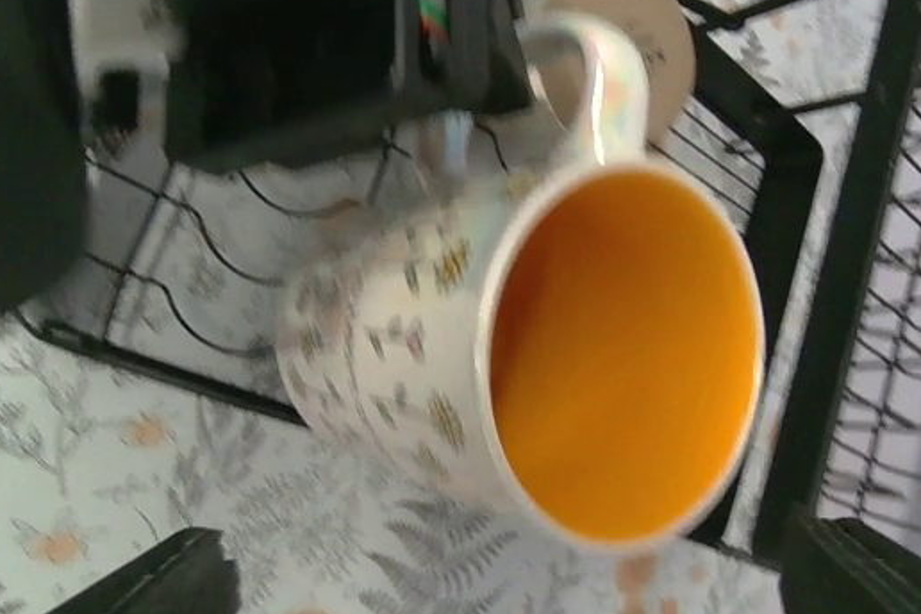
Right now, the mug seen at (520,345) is 161 mm from the gripper tips.
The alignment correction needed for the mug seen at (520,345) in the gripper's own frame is 3 mm left and 53 mm down.
